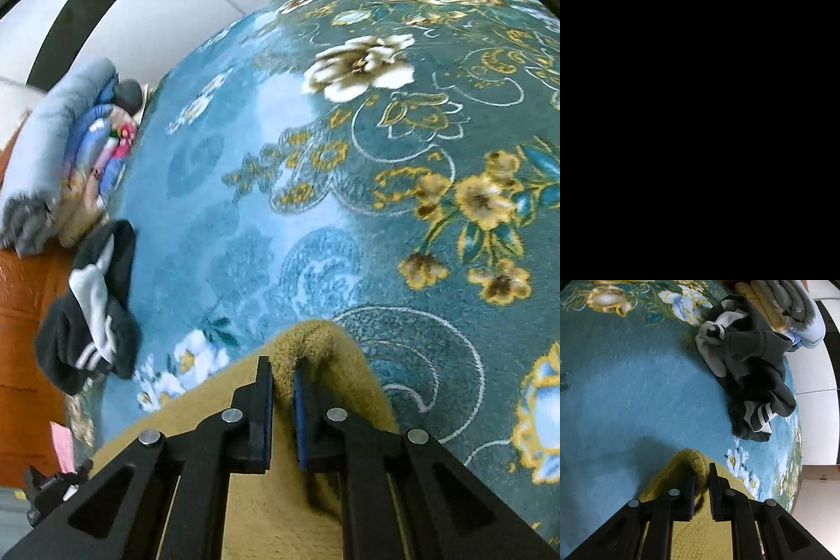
the point at (694, 370) distance from viewpoint: 21.7 cm.
the blue flowered bedspread at pixel (612, 400) z distance from camera: 12.7 cm.
excess range of the point at (809, 413) relative to the point at (715, 451): 89.6 cm.
the point at (767, 420) camera depth: 22.6 cm.
depth at the point at (602, 398): 11.9 cm.
farther of the point at (701, 355) and the point at (653, 339): The point at (701, 355).
